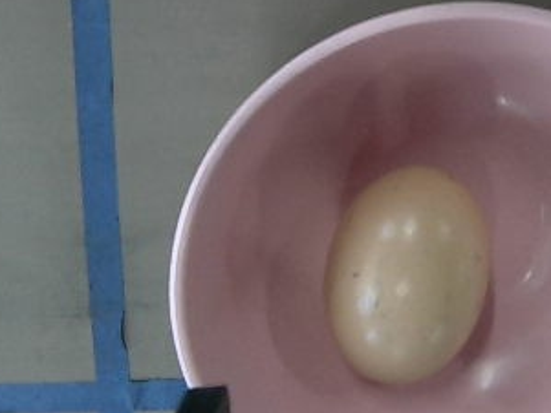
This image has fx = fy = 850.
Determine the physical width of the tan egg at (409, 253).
42 mm

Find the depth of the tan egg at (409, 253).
213 mm

